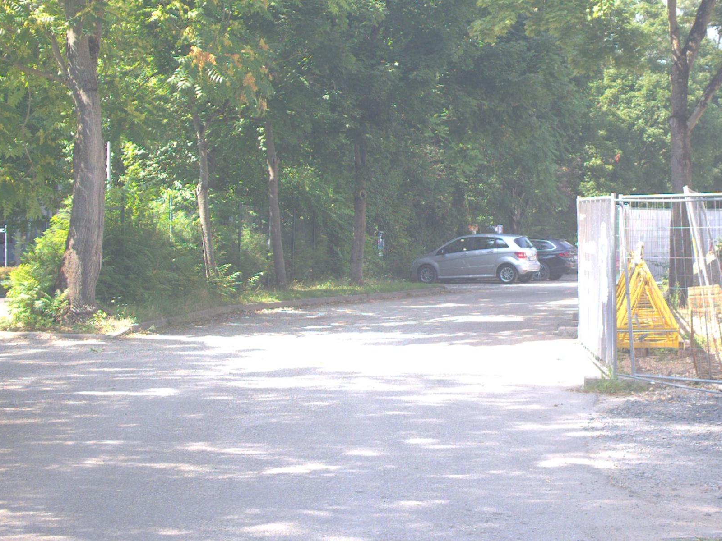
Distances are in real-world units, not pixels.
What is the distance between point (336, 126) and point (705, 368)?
798 inches

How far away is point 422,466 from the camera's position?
1095 centimetres

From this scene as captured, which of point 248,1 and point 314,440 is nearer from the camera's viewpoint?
point 314,440

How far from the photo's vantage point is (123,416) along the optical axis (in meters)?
13.4

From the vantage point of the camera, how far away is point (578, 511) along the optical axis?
9276 millimetres

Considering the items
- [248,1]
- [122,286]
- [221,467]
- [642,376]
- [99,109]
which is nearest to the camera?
[221,467]

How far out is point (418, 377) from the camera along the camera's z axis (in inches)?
681

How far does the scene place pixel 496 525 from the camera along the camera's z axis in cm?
872

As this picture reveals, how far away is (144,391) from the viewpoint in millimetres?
15513

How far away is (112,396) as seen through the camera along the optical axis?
15.0 meters

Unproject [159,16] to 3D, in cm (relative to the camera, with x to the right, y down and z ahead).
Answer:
(-347, -433, 2653)

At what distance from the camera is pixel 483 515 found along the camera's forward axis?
9083 millimetres

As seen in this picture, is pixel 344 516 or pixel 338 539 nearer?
pixel 338 539

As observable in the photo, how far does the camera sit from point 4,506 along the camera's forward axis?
901cm

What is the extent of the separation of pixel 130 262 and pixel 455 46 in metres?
11.0

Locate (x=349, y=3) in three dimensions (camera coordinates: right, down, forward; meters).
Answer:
(-0.19, -4.58, 26.70)

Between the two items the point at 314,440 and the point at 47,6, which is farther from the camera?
the point at 47,6

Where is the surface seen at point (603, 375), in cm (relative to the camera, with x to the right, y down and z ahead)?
(275, 119, 1755)

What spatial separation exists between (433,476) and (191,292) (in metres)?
17.6

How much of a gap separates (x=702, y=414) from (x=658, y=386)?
5.11 ft

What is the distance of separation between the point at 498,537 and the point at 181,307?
55.7ft

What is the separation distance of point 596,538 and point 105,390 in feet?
26.3

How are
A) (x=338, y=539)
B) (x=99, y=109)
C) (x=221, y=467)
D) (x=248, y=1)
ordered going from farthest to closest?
(x=248, y=1) > (x=99, y=109) > (x=221, y=467) > (x=338, y=539)
